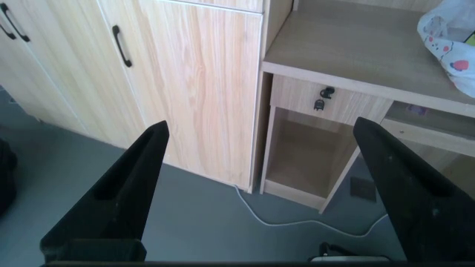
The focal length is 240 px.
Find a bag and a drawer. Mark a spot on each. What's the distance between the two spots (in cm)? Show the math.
Bag: pixel (446, 26), depth ~ 66.0 cm
Drawer: pixel (350, 104), depth ~ 61.6 cm
Offset across the image ~ 36.1 cm
Depth offset = 66.0 - 61.6 = 4.4 cm
Total distance = sqrt(offset across the image**2 + depth offset**2) = sqrt(36.1**2 + 4.4**2) = 36.4 cm
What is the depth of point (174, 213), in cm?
113.1
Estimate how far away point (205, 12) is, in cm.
56.4
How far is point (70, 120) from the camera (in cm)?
131.4
